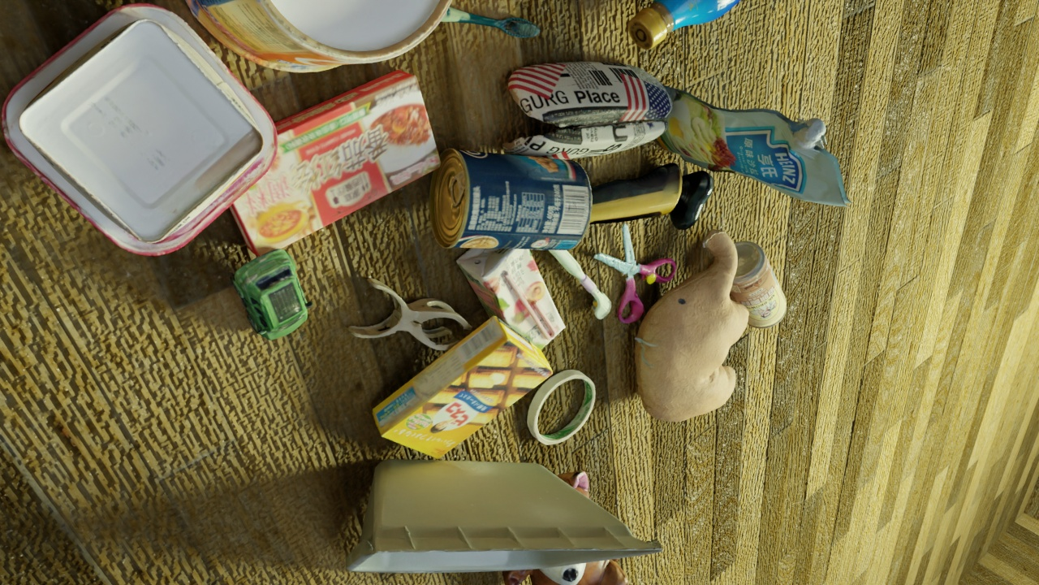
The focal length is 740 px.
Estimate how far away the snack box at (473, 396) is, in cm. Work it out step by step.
Opposite edges: (394, 442), (525, 341)
Actual size ≈ 14.5 cm
Apparent size = √((525 − 394)² + (442 − 341)²) = 165 px
Distance = focal length × actual size / apparent size = 740 × 14.5 / 165 = 65.0 cm
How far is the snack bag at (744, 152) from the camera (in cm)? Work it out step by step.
Opposite edges: (660, 137), (841, 176)
Actual size ≈ 16.3 cm
Apparent size = √((841 − 660)² + (176 − 137)²) = 185 px
Distance = focal length × actual size / apparent size = 740 × 16.3 / 185 = 65.2 cm
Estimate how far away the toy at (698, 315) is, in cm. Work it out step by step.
Opposite edges: (712, 231), (672, 422)
Actual size ≈ 21.7 cm
Apparent size = √((712 − 672)² + (422 − 231)²) = 195 px
Distance = focal length × actual size / apparent size = 740 × 21.7 / 195 = 82.3 cm
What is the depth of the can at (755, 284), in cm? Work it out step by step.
Opposite edges: (735, 243), (772, 325)
Actual size ≈ 10.8 cm
Apparent size = √((772 − 735)² + (325 − 243)²) = 90 px
Distance = focal length × actual size / apparent size = 740 × 10.8 / 90 = 88.8 cm
